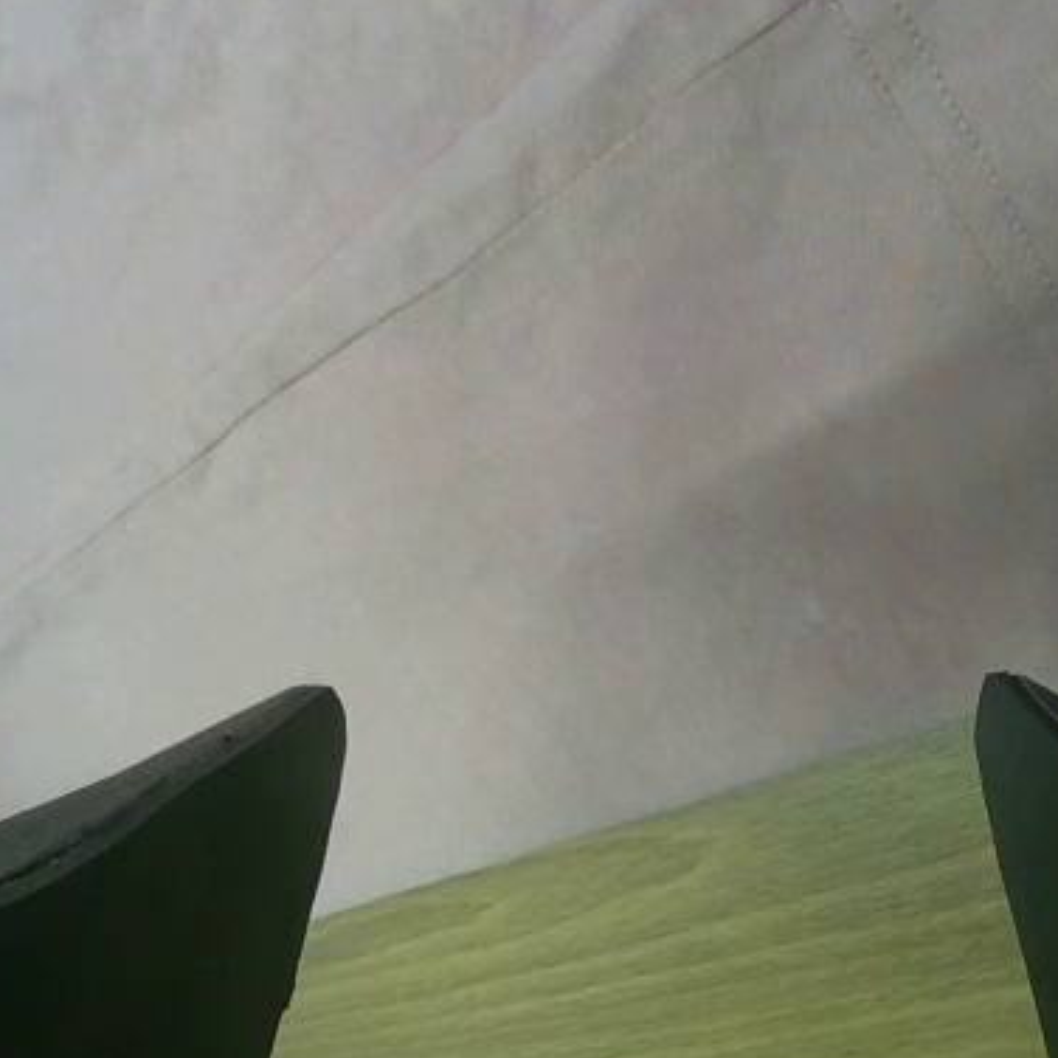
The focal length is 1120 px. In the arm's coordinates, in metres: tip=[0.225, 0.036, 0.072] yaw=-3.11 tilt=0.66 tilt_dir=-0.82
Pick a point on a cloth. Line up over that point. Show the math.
Cloth: at (648, 327)
Going straight down, the gripper lands at: (787, 579)
Offset right in the image ≈ -0.024 m
Offset up in the image ≈ 0.041 m
Image right, in the arm's axes = (cos(yaw), sin(yaw)) = (cos(-3.11), sin(-3.11)) = (-1.000, -0.032)
Image up, in the arm's axes = (-sin(yaw), cos(yaw)) = (0.032, -1.000)
Move = offset right · image right + offset up · image up = -0.024 · (-1.000, -0.032) + 0.041 · (0.032, -1.000) = (0.025, -0.040) m
Target = tip + move = (0.225, 0.036) + (0.025, -0.040) = (0.250, -0.004) m
Length of the move = √(0.025² + (-0.040)²) = 0.047 m
Lined up already (within 0.02 m)? 0.047 ≥ 0.02, so no
